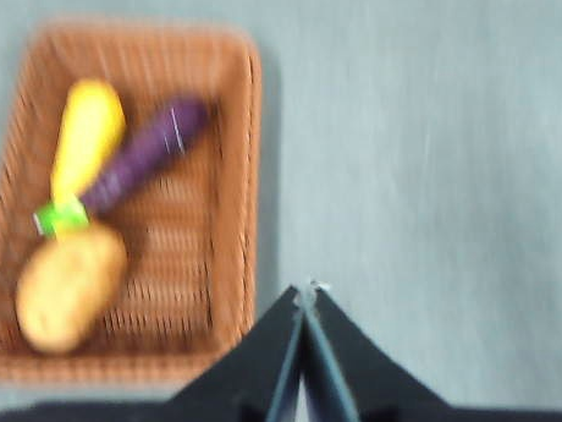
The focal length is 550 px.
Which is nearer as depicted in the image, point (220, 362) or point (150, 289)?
point (220, 362)

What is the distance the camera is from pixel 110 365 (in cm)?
39.0

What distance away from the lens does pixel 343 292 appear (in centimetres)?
48.2

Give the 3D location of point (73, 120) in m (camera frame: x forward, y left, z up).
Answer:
(0.467, 0.172, 0.076)

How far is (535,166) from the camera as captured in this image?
21.52 inches

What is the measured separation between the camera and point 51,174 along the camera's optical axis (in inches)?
18.50

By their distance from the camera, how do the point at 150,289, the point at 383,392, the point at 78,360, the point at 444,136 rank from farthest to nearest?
1. the point at 444,136
2. the point at 150,289
3. the point at 78,360
4. the point at 383,392

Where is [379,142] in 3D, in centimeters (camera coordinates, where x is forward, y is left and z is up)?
(54.4, -9.8, 6.9)

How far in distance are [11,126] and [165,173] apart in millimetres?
126

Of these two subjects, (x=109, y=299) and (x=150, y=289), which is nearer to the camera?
(x=109, y=299)

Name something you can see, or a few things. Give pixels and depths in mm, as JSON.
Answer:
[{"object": "purple eggplant", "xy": [141, 162], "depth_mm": 446}, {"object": "yellow corn cob", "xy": [87, 140], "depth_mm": 456}, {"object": "brown potato", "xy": [70, 289], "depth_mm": 401}]

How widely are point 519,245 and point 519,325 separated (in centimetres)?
7.7

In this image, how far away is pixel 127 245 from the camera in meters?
0.47

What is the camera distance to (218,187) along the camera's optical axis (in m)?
0.50

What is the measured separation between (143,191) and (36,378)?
17.5 centimetres

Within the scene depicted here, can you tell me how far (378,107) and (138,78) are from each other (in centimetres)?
23.7

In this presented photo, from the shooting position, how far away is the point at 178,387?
441 mm

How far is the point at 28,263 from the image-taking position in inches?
17.27
